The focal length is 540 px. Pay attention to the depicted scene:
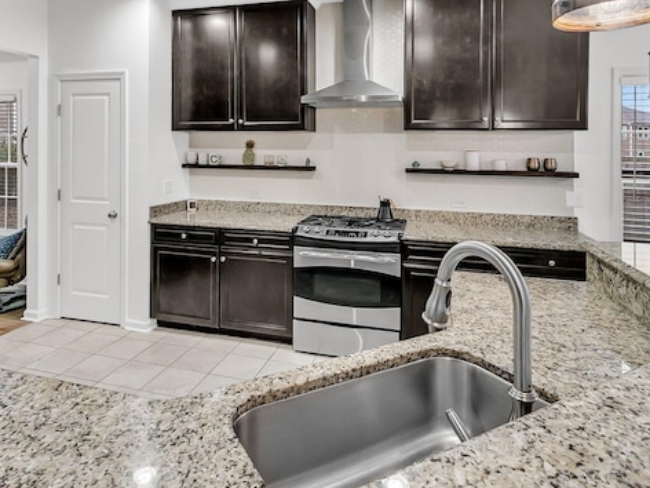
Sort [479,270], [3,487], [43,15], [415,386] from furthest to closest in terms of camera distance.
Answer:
[43,15] → [479,270] → [415,386] → [3,487]

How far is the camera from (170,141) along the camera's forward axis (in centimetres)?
475

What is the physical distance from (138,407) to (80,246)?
404 cm

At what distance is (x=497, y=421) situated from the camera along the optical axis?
4.39 feet

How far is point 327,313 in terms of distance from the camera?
13.3ft

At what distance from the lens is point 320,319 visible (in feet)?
13.3

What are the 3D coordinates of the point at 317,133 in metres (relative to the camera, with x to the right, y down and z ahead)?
(-0.07, -0.97, 4.69)

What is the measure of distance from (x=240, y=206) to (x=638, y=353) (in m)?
3.86

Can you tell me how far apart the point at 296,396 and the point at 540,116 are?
340cm

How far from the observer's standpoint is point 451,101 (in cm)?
408

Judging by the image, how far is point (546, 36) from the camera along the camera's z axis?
152 inches

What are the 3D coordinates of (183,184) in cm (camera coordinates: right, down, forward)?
(-134, -57, 503)

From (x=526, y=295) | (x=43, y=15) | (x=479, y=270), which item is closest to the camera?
(x=526, y=295)

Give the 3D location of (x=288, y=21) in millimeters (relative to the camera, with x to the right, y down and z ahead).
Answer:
(-298, -1800, 4337)

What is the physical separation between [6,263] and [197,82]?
2634mm

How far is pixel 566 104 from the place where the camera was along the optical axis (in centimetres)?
388

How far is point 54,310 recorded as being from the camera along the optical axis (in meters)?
4.72

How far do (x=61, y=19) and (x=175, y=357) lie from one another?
3.05 meters

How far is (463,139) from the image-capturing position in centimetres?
440

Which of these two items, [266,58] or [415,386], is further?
[266,58]

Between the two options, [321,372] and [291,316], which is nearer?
[321,372]

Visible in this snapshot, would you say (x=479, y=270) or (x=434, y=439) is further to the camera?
(x=479, y=270)

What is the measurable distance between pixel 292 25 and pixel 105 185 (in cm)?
206
